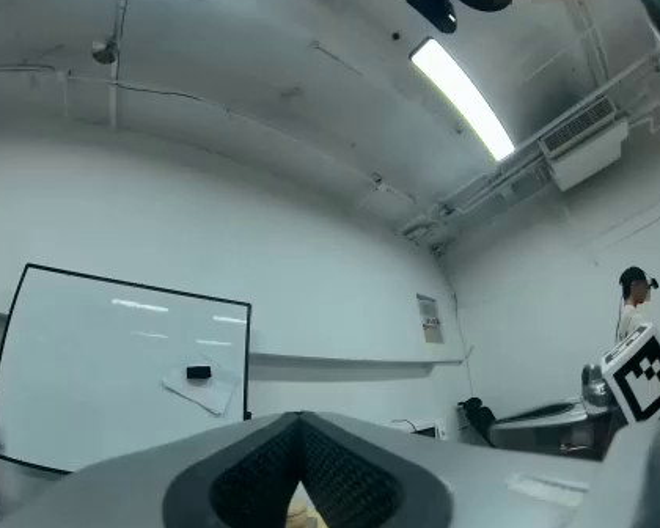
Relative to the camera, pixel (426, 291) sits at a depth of 2.857 meters.
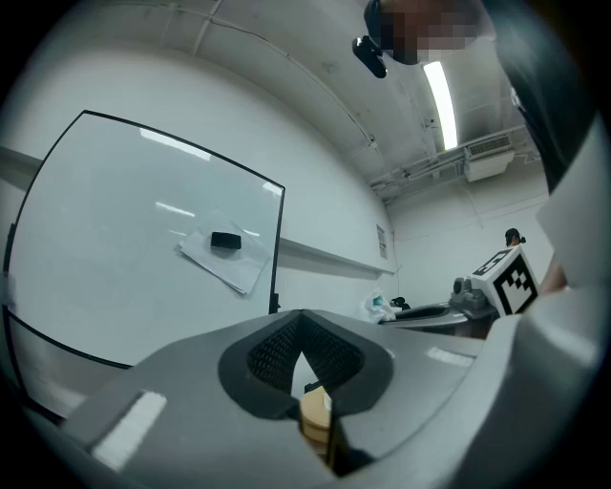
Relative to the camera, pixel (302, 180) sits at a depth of 1.189 meters.
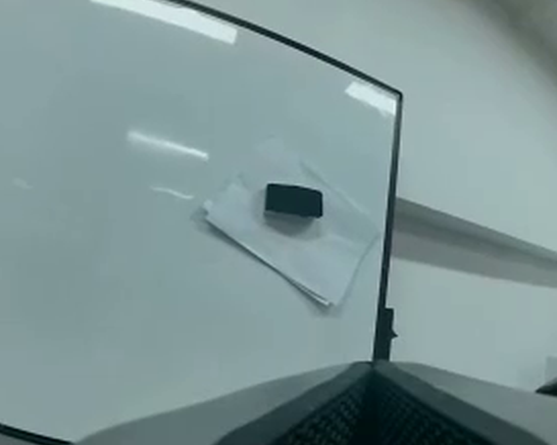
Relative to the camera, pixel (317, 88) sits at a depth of 0.699 meters.
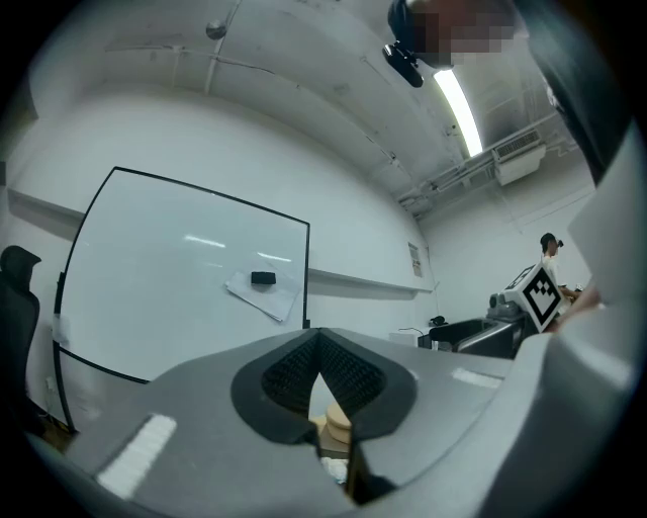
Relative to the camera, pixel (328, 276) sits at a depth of 1.255 meters.
